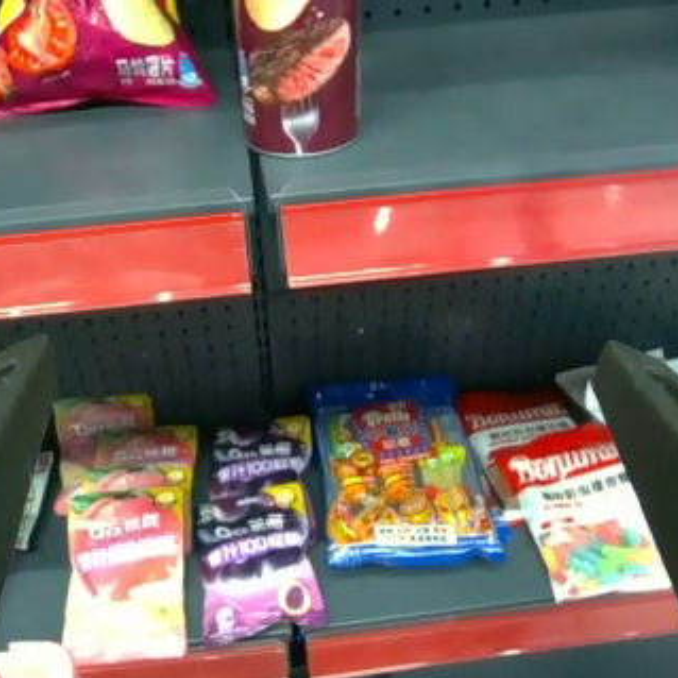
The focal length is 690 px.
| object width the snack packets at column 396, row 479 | 15 centimeters. |
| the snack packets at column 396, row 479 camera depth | 69 centimeters. |
